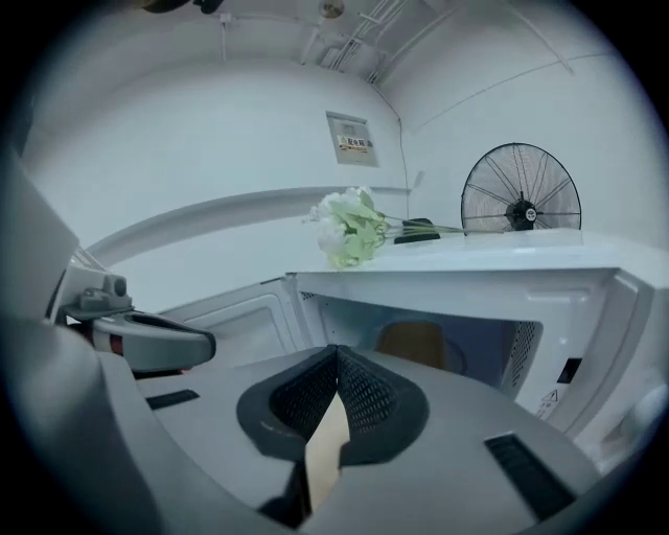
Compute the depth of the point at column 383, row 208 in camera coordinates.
1.35 metres
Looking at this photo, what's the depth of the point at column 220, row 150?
0.72 metres
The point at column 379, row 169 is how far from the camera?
1.26 metres
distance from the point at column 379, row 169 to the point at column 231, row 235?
1.34 metres
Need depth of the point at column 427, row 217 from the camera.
1.39 metres
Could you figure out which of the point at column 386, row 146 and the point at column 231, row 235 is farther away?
the point at column 386, row 146
